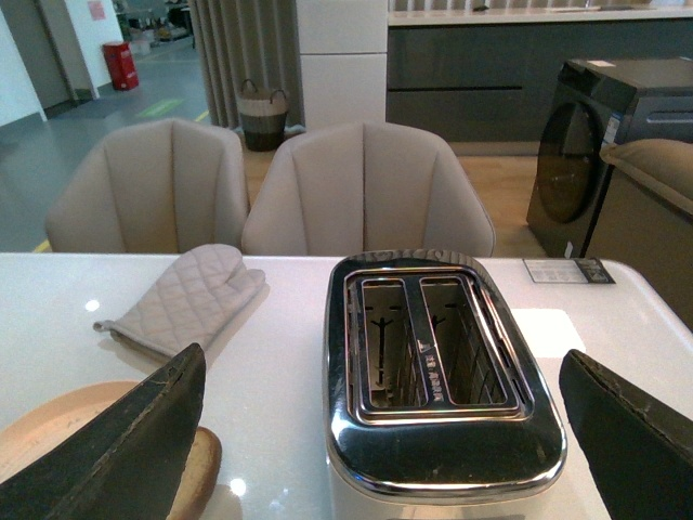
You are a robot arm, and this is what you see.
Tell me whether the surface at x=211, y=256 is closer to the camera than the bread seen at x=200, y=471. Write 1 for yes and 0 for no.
0
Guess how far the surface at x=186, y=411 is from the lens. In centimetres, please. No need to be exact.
9 centimetres
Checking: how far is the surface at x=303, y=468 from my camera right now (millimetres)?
443 millimetres
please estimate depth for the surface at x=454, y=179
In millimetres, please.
863 millimetres
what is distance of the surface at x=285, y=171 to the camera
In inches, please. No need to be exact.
34 inches
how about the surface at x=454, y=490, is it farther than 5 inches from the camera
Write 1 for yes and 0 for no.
1
